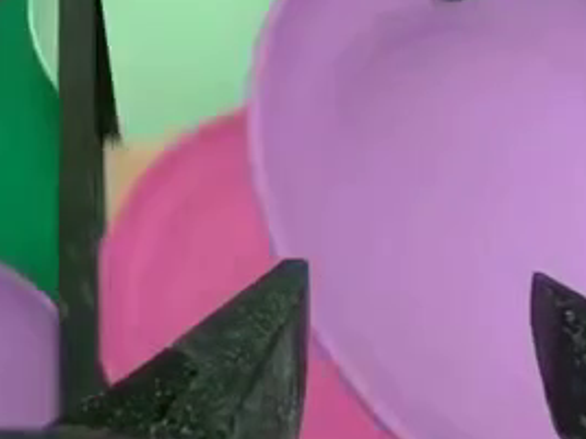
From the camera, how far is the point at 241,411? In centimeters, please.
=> about 6.9 cm
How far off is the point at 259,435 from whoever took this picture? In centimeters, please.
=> about 7.6 cm
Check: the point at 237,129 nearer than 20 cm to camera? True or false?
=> false
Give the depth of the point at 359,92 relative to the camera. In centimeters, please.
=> about 21.2 cm
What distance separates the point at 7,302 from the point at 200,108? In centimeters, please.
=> about 14.5 cm
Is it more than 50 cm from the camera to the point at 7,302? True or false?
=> false
